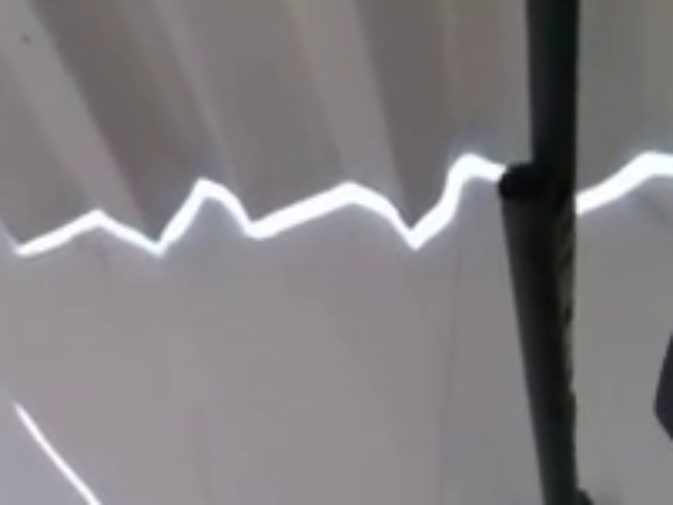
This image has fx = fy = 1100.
Estimate the camera's range to the point at (440, 185). Reply in plain English. The camera is 4.3 feet from the point at (440, 185).
The point at (222, 369) — depth? Reply in plain English. The point at (222, 369) sits about 4.3 feet away.
From the camera, how far is the point at (420, 242)? Reply in plain English. The camera is 4.5 feet from the point at (420, 242).
Answer this for the image: the point at (530, 272) closer to the camera than the point at (393, 1)? Return a boolean. True
How far from the camera would you say the point at (175, 192) is? Reply in plain English. It's about 4.5 feet away.
How far off is the point at (138, 346) from whoever took this picture? Reply in plain English. 4.5 feet.
